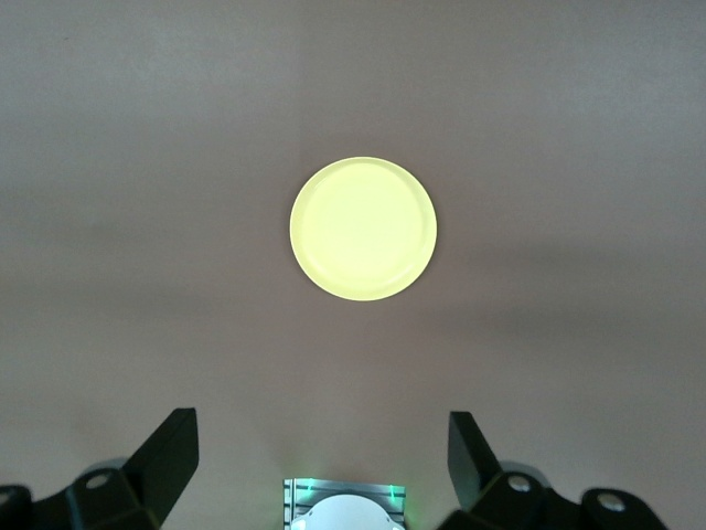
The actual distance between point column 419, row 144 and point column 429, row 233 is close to 111 mm.
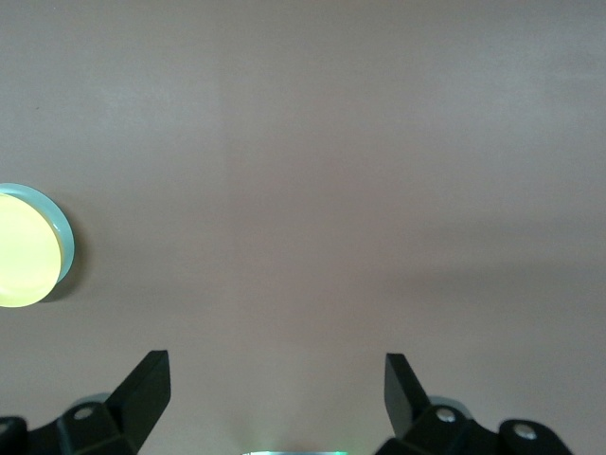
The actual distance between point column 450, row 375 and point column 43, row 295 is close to 683 mm.
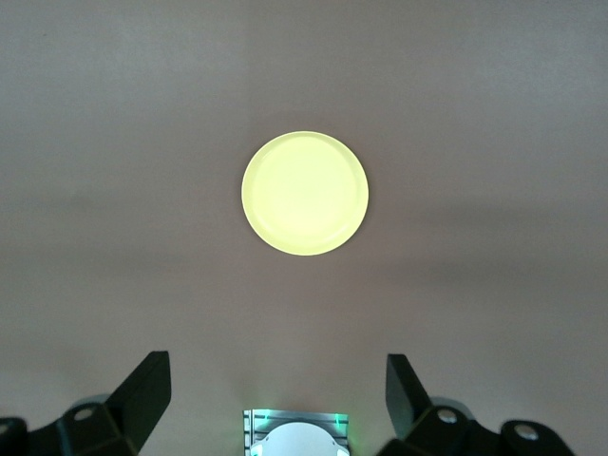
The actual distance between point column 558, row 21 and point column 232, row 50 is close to 430 mm.
